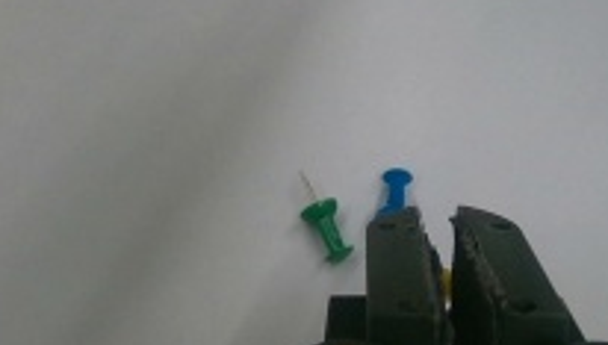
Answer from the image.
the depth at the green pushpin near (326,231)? The camera sees the green pushpin near (326,231) at a depth of 5.7 inches.
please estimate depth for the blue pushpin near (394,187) From the viewpoint of this photo, the blue pushpin near (394,187) is 5.9 inches away.
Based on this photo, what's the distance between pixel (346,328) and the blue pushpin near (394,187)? The Euclidean distance from pixel (346,328) to the blue pushpin near (394,187) measures 2.6 inches.
